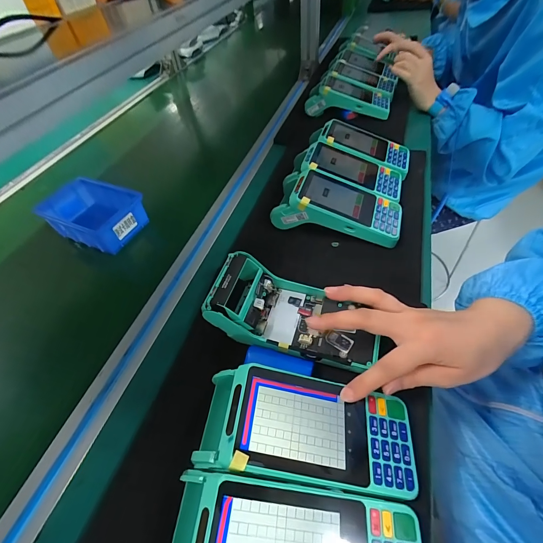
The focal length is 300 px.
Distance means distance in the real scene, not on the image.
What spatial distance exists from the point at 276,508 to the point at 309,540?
0.087 feet

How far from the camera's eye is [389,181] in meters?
0.43

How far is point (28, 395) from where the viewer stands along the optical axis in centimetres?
69.0

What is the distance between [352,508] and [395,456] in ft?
0.17

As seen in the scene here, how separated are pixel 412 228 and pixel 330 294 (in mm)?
207

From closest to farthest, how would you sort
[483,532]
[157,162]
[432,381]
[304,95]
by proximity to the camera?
[432,381], [483,532], [304,95], [157,162]

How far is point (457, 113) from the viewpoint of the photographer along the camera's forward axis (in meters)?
0.55

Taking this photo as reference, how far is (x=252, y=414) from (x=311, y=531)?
79mm

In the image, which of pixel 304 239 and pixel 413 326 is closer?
pixel 413 326

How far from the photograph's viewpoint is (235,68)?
3.723ft

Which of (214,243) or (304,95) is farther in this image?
(304,95)

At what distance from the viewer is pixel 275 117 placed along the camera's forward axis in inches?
24.36

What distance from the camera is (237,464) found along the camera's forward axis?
0.20 meters

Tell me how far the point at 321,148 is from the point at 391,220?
0.15 metres

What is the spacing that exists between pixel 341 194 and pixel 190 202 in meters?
0.46

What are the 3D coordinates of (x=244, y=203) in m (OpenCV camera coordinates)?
(-0.045, -0.115, 0.503)

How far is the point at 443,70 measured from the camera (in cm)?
63.6

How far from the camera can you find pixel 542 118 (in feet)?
1.60

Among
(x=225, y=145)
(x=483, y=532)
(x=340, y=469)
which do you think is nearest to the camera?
(x=340, y=469)

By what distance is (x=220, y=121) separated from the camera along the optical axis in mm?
1345

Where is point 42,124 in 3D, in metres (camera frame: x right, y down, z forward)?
(-0.578, -0.372, 0.753)

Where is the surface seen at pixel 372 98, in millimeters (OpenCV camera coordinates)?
(196, -336, 578)

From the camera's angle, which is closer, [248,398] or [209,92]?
[248,398]
